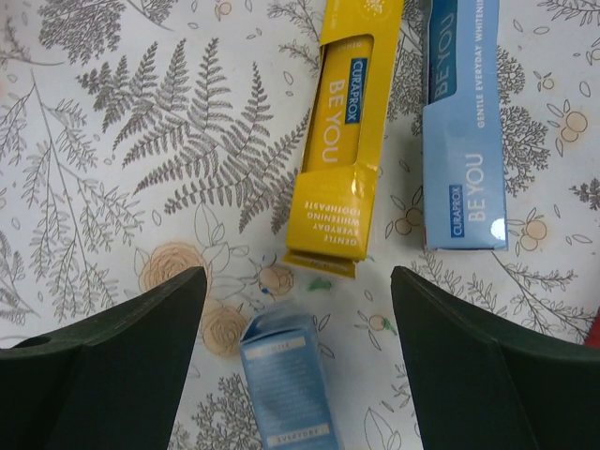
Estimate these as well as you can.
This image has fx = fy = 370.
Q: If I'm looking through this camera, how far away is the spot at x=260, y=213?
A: Approximately 20.3 cm.
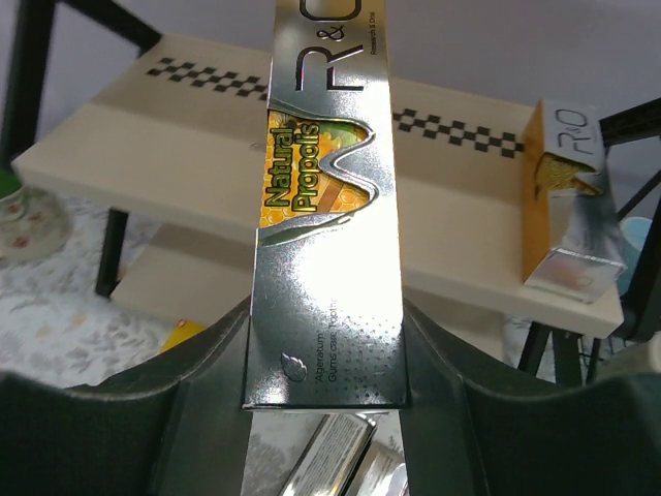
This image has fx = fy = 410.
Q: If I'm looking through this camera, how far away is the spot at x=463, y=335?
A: Approximately 48.1 cm.
